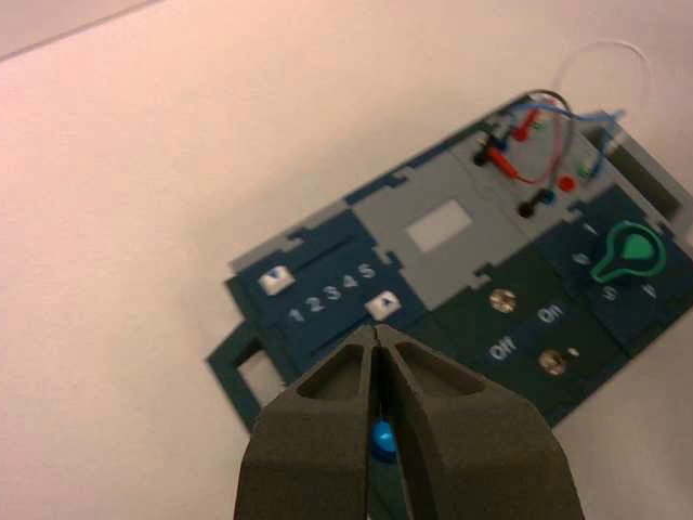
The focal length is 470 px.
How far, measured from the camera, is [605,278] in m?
0.33

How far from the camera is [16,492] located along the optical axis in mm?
345

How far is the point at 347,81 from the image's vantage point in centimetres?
50.7

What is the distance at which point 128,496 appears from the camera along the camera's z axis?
0.35 meters

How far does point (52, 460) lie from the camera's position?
1.162 feet

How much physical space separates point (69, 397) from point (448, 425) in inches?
15.25

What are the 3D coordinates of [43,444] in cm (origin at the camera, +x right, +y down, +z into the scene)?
(-23.4, 14.3, 35.8)

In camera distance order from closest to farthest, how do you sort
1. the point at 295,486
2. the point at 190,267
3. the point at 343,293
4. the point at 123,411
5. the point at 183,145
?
1. the point at 295,486
2. the point at 343,293
3. the point at 123,411
4. the point at 190,267
5. the point at 183,145

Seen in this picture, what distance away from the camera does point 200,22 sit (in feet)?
1.72

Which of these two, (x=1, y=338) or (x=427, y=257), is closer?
(x=427, y=257)

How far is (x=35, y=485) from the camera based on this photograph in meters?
0.35

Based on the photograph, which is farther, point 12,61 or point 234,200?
point 12,61

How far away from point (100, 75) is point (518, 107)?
41.9cm

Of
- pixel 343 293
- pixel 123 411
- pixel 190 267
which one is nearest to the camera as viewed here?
pixel 343 293

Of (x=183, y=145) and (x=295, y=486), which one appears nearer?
(x=295, y=486)

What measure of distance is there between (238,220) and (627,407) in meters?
0.38

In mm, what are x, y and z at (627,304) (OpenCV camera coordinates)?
(205, 33, 341)

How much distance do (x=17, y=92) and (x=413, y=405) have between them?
0.55 m

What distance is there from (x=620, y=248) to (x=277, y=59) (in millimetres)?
387

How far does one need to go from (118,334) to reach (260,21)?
1.226 feet

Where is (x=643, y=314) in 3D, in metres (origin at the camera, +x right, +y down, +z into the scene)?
(0.216, 0.040, 0.340)

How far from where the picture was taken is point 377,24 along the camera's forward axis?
1.776 ft

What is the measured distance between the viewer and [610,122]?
0.40m
